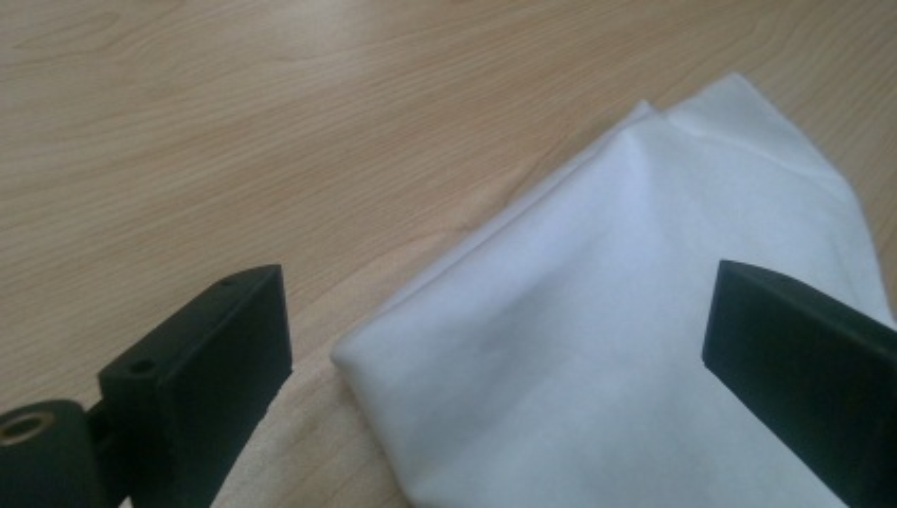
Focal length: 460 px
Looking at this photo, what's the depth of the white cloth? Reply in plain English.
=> 14.5cm from the camera.
